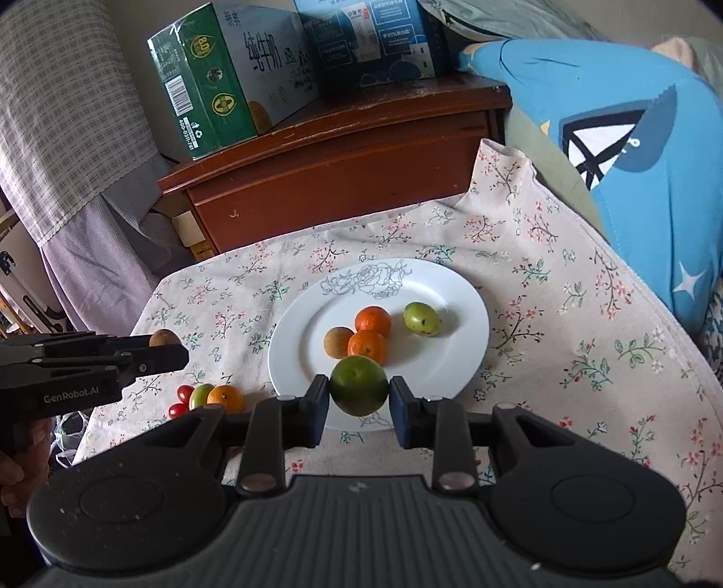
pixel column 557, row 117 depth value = 22.1 cm
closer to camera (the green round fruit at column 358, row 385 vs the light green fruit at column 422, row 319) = The green round fruit
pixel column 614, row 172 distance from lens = 16.6 cm
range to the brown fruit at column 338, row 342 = 29.0 cm
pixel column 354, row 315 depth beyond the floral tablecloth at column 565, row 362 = 10.7 cm
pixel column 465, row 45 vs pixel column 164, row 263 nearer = Pixel column 465, row 45
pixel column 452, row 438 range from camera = 7.4 cm
